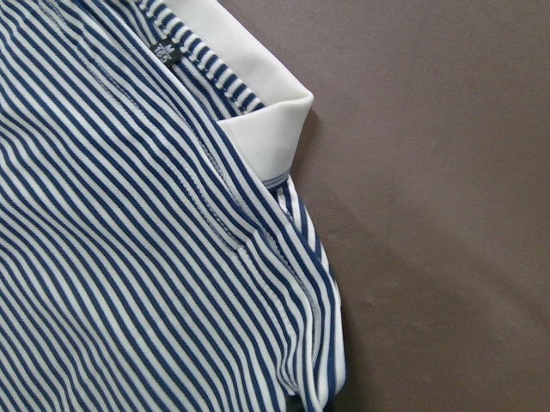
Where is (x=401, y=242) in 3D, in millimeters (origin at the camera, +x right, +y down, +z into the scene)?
(58, 18, 184)

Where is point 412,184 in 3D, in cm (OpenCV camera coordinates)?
(6.3, -0.9, 18.5)

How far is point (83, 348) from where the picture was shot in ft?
0.657

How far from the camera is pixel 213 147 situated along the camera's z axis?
189 millimetres

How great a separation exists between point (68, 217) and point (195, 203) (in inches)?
2.70

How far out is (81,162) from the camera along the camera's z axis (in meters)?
0.201

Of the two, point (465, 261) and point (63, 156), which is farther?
point (63, 156)

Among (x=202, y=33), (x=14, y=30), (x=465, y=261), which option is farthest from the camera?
(x=14, y=30)

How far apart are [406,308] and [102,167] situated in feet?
0.532

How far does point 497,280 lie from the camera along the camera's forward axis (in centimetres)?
17.5

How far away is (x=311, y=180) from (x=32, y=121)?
151 millimetres

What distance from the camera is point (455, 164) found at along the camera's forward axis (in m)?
0.182

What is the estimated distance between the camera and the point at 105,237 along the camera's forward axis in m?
0.201

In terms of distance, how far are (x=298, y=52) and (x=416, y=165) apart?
0.081 m

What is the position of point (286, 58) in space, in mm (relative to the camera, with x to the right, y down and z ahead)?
(5, -74, 201)

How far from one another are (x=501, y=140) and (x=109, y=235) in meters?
0.192

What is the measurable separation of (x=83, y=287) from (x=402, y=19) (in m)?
0.207

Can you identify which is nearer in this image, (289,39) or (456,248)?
(456,248)

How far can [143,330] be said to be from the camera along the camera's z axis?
19.3 cm

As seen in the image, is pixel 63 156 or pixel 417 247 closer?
pixel 417 247

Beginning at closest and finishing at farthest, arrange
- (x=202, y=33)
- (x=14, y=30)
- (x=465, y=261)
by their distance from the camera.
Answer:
(x=465, y=261) < (x=202, y=33) < (x=14, y=30)

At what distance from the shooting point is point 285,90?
7.42 inches

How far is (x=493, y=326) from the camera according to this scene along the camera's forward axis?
0.174m
